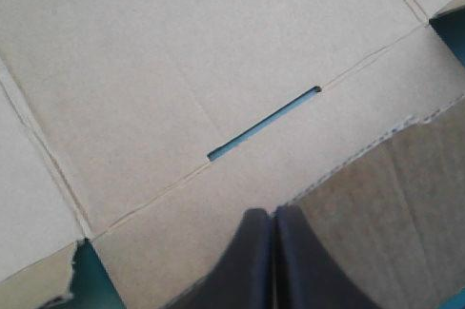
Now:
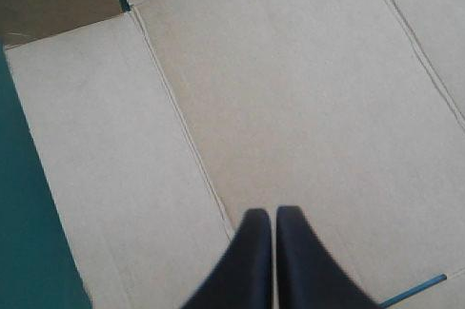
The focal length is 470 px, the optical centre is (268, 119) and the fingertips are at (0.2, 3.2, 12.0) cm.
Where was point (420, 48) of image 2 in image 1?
out of view
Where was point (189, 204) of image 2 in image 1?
out of view
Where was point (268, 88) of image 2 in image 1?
out of view
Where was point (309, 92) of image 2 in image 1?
out of view
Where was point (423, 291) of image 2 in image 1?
[293, 110]
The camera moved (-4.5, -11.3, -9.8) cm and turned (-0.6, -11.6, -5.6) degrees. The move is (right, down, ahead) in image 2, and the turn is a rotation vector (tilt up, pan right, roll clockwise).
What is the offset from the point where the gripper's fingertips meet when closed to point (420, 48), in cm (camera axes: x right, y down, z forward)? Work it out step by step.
Same point in image 1: out of view, so can't triangulate
Depth by eye ~ 34.0 cm
Right of the camera = (x - centre x) * depth / focal length = (420 - 268) * 34.0 / 470 = 11.0 cm
Down from the camera = (y - centre y) * depth / focal length = (48 - 119) * 34.0 / 470 = -5.1 cm
Offset = (right, down, depth) - fingertips = (11.0, -5.1, 34.0) - (0.2, 3.2, 12.0) = (10.8, -8.3, 22.0) cm
Between the fingers? no
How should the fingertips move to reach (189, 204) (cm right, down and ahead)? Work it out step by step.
Same point in image 1: out of view, so can't triangulate
Depth by eye ~ 34.3 cm
Right of the camera = (x - centre x) * depth / focal length = (189 - 268) * 34.3 / 470 = -5.8 cm
Down from the camera = (y - centre y) * depth / focal length = (204 - 119) * 34.3 / 470 = 6.2 cm
Offset = (right, down, depth) - fingertips = (-5.8, 6.2, 34.3) - (0.2, 3.2, 12.0) = (-6.0, 3.0, 22.3) cm
Between the fingers? no
